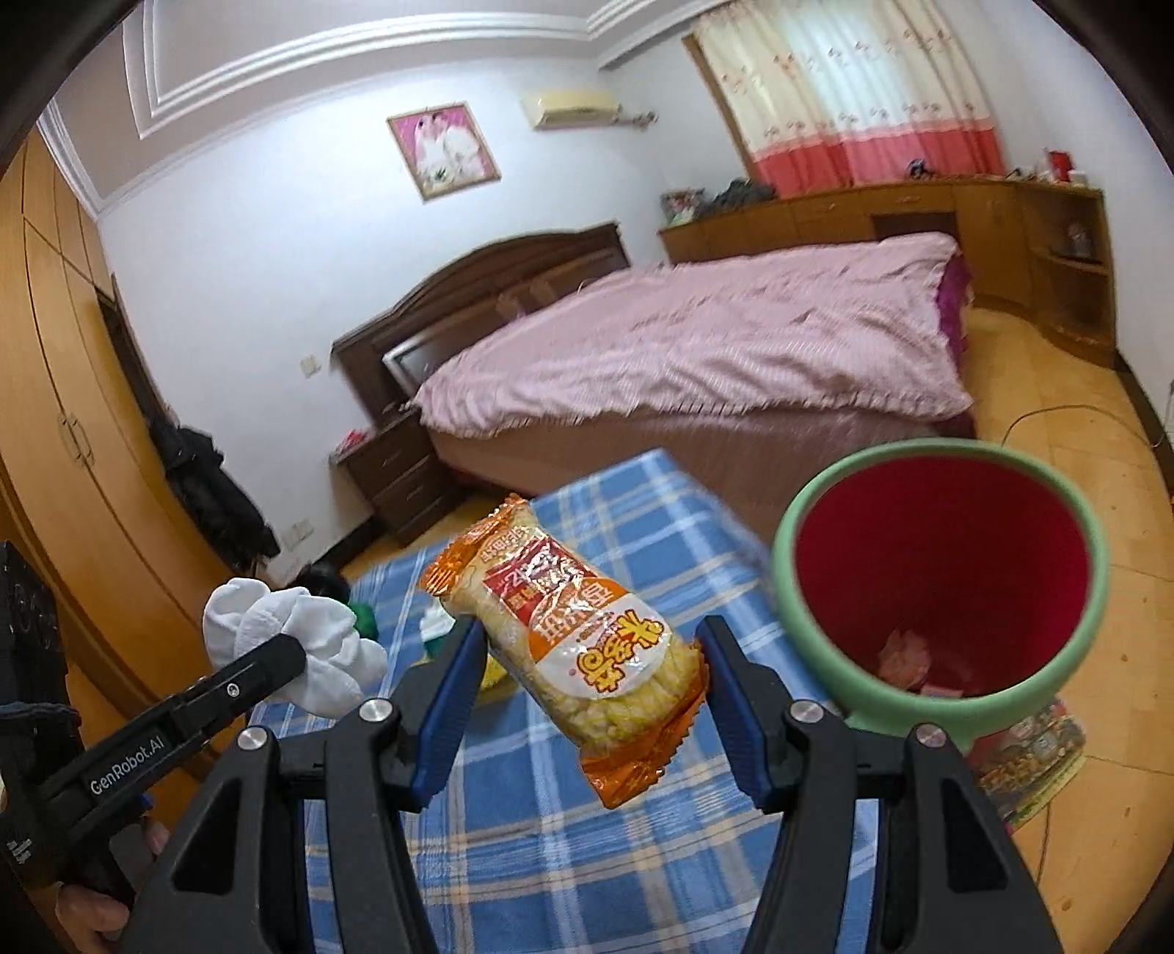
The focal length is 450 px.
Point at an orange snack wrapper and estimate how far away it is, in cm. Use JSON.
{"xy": [601, 660], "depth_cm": 10.4}
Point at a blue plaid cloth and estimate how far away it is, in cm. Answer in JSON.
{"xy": [523, 862], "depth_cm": 19.1}
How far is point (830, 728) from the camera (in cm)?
6.9
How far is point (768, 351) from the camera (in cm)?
75.1
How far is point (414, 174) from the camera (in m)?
1.876
